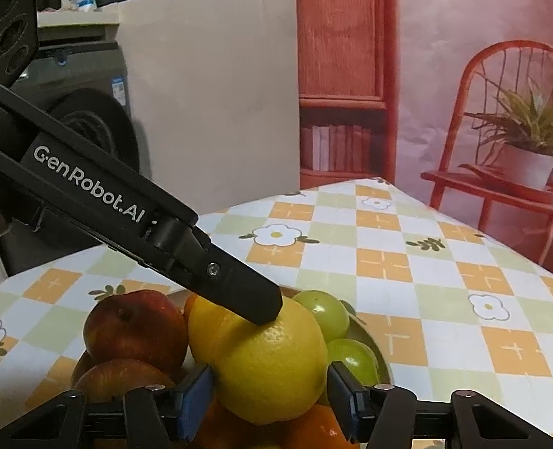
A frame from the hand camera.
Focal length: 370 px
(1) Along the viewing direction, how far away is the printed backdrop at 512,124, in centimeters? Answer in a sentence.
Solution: Relative to the camera, the printed backdrop at 512,124 sits at a depth of 67.1 cm.
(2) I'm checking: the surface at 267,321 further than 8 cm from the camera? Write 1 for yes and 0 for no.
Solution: 1
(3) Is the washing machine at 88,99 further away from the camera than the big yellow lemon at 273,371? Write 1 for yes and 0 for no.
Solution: 1
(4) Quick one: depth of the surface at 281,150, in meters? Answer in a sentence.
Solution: The surface at 281,150 lies at roughly 1.144 m from the camera.
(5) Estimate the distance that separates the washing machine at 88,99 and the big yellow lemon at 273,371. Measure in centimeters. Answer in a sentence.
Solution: As the crow flies, the washing machine at 88,99 to the big yellow lemon at 273,371 is 105.7 cm.
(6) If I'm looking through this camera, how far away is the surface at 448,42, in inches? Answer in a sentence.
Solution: Seen from the camera, the surface at 448,42 lies at a depth of 25.3 in.
